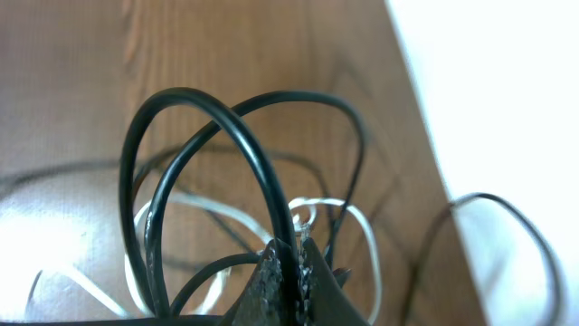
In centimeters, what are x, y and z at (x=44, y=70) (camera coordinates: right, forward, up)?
(-24.4, 29.3, 9.2)

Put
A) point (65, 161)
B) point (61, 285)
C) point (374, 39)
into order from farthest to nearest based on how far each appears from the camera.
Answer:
point (374, 39) → point (65, 161) → point (61, 285)

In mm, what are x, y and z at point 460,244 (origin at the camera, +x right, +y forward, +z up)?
(203, 342, -98)

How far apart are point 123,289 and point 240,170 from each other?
0.149 m

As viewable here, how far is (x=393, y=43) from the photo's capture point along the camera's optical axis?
409 mm

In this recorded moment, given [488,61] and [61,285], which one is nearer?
[61,285]

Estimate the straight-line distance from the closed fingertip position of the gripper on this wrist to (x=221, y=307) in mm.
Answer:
209

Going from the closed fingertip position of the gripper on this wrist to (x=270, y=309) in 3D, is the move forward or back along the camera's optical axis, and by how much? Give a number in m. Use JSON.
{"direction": "back", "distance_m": 0.033}

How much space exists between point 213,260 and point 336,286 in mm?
237

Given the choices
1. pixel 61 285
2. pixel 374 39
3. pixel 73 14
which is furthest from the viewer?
pixel 374 39

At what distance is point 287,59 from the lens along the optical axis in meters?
0.362

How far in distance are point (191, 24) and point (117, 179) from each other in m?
0.197

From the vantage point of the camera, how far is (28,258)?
0.810ft

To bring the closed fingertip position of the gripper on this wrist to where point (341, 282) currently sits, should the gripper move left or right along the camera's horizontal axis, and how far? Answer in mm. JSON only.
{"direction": "right", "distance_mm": 56}

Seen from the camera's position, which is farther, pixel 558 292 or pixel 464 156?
pixel 464 156

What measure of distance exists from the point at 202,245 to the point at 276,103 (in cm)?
17.4

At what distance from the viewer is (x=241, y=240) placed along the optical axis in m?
0.289

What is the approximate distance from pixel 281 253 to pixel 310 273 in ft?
0.052

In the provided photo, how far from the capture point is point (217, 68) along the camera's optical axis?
33.7 cm

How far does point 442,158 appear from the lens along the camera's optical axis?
363 mm

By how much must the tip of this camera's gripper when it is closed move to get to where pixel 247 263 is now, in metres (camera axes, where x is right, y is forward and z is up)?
(-0.038, 0.190, -0.065)

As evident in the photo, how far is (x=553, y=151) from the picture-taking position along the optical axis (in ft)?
0.808

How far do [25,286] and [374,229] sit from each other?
32.6 centimetres

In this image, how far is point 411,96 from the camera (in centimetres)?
38.8

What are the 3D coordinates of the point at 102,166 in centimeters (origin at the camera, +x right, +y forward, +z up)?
(-17.7, 28.0, -0.5)

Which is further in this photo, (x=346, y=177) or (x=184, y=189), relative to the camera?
(x=346, y=177)

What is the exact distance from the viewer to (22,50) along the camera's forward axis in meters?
0.294
